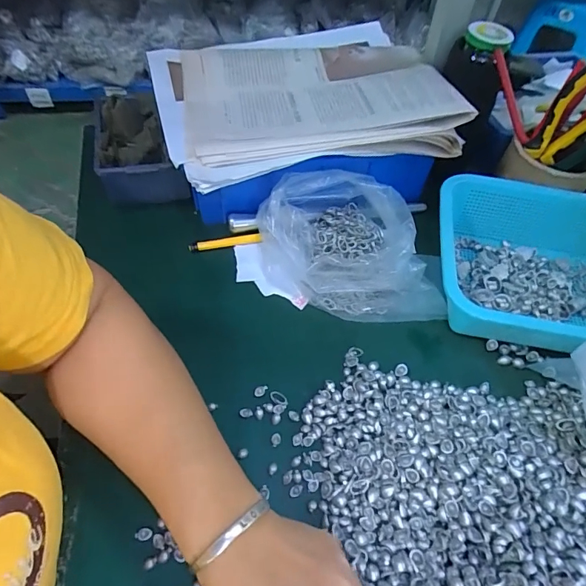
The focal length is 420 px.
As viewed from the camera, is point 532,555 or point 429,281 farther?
point 429,281

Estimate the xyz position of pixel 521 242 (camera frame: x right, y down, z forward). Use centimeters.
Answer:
(26.4, -5.7, 47.2)

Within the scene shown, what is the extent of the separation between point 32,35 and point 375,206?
2.619 m

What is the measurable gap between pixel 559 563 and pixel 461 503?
2.73 inches

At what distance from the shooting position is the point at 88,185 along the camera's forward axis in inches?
19.20

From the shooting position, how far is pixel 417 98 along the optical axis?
0.419 m

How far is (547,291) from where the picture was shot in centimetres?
43.9

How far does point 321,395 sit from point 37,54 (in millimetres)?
2697

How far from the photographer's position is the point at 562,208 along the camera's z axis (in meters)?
0.437

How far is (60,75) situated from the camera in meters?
2.280

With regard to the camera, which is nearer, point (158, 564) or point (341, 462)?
point (158, 564)

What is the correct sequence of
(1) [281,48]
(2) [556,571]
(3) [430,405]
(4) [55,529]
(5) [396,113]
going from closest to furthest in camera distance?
(4) [55,529] < (2) [556,571] < (3) [430,405] < (5) [396,113] < (1) [281,48]

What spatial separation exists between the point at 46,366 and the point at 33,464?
74 mm

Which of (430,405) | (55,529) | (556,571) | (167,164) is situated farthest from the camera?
(167,164)

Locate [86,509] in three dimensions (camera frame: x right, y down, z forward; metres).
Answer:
(-0.150, 0.159, 0.308)

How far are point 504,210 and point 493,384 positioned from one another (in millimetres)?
197

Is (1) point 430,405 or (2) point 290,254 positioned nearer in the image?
(1) point 430,405

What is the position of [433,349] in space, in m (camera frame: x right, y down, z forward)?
(0.139, 0.056, 0.402)

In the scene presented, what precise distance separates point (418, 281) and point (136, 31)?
2472 millimetres

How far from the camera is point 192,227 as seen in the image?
50.8 cm

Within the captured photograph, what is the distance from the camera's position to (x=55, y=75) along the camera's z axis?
90.15 inches

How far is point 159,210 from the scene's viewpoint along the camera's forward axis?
51.1 centimetres

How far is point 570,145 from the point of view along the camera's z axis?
0.421 metres
